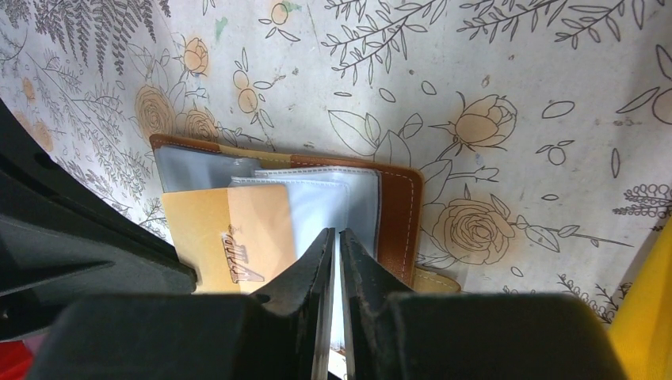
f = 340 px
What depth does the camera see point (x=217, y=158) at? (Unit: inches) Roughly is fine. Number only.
7
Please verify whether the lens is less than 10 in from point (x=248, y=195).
yes
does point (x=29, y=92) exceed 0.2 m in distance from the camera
yes
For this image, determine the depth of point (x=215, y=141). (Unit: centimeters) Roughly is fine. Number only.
18
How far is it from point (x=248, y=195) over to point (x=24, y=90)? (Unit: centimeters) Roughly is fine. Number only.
28
